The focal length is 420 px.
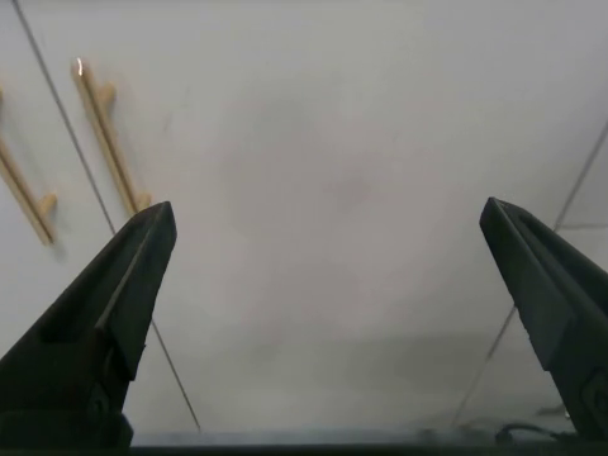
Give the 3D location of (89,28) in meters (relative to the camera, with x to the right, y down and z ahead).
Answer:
(-0.123, -0.115, 0.229)

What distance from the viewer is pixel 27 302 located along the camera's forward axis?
1.352ft

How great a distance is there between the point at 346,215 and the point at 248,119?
11.6cm

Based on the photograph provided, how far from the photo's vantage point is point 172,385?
55.9 cm

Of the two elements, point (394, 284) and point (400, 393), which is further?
point (400, 393)

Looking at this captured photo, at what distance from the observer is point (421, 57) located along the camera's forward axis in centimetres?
24.8

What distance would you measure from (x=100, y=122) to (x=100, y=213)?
9.1cm

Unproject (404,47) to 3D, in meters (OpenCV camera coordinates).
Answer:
(0.060, -0.108, 0.244)

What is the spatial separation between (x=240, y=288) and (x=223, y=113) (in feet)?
0.632

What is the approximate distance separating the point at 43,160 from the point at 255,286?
21.1 centimetres

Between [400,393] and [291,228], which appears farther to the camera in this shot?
[400,393]

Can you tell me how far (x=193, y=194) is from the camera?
1.044 feet

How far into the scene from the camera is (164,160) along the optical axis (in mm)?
295

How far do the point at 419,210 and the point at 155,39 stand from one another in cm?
23.1

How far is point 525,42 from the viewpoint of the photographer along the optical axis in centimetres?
24.4

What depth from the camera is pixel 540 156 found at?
0.994 ft

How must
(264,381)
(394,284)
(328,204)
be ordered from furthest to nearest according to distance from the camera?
(264,381) > (394,284) > (328,204)

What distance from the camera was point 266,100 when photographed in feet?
0.870

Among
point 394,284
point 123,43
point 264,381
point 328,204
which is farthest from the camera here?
point 264,381

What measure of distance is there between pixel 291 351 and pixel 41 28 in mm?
403

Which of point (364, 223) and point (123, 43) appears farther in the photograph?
point (364, 223)

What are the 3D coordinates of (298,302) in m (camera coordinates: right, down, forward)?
(-0.007, 0.077, 0.424)

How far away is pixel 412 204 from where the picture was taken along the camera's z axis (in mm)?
333
